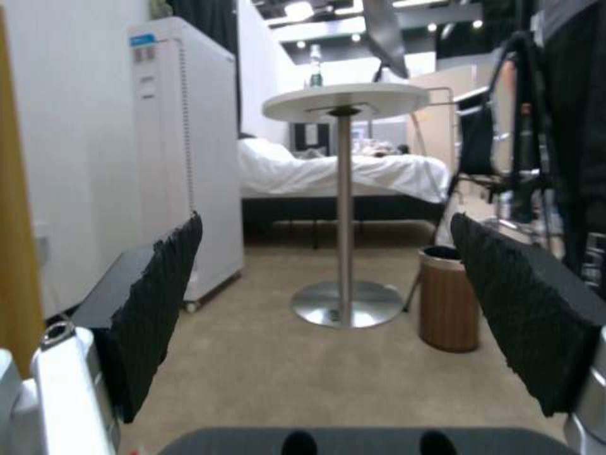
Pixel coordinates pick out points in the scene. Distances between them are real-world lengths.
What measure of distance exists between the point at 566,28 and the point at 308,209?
5.606 feet

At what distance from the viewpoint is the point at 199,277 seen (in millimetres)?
1454

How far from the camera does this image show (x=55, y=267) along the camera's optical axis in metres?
1.346

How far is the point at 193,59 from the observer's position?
4.546 feet

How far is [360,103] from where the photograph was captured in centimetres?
124.3

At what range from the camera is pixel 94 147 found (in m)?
1.534

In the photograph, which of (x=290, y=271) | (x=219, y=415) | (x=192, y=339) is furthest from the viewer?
(x=290, y=271)

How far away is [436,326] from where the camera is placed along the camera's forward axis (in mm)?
1061

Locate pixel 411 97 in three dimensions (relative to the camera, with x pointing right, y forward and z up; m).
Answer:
(0.413, 1.176, 0.362)

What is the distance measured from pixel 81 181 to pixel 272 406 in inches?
49.77

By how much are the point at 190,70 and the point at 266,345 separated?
0.955m

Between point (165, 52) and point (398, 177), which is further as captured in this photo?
point (398, 177)

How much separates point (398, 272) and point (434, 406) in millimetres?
1041

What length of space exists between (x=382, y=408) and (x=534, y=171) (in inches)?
32.08

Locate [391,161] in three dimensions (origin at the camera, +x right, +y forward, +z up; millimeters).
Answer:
(620, 2174, 327)

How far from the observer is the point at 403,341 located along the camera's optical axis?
3.694ft

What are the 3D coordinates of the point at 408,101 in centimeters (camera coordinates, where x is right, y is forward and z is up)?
(42.2, 123.1, 36.6)

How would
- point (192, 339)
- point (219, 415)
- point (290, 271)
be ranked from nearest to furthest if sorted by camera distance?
point (219, 415) → point (192, 339) → point (290, 271)

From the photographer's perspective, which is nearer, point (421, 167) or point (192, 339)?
point (192, 339)

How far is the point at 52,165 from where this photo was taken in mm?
1330

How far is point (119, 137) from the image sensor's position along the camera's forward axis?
5.517 feet

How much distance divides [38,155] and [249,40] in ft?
9.342

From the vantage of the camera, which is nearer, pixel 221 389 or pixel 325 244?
pixel 221 389
